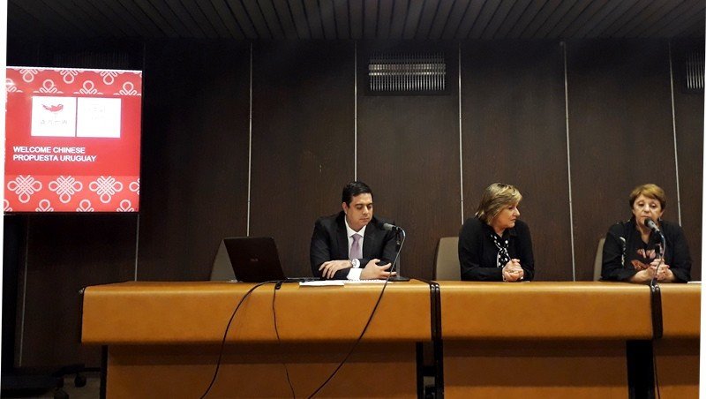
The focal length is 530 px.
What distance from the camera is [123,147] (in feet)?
11.9

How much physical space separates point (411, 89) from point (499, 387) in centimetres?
260

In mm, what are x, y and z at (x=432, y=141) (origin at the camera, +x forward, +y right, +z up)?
(4094, 620, 448)

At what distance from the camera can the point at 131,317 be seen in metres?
1.89

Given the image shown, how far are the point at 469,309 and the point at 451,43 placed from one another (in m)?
2.74

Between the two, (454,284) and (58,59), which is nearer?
(454,284)

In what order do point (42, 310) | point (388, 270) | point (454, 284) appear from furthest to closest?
point (42, 310) > point (388, 270) > point (454, 284)

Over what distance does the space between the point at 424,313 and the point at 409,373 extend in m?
0.28

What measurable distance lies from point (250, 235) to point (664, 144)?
325 centimetres

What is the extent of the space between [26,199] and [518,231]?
3.12 m

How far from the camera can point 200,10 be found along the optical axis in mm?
3566

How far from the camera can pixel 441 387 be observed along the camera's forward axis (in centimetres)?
203

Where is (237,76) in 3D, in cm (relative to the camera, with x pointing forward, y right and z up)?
(410, -89, 96)

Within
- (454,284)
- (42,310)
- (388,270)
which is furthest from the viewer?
(42,310)

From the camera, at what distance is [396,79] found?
408 centimetres

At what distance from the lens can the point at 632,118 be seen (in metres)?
4.09

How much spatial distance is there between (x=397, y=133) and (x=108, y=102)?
2.09 meters

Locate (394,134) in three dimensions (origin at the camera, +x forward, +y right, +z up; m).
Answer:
(4.10, 0.33, 0.50)

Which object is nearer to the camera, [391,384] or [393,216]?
[391,384]

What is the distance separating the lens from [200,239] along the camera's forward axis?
157 inches

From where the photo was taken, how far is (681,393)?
202 centimetres

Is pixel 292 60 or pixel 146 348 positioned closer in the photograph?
pixel 146 348

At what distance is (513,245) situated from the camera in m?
2.85
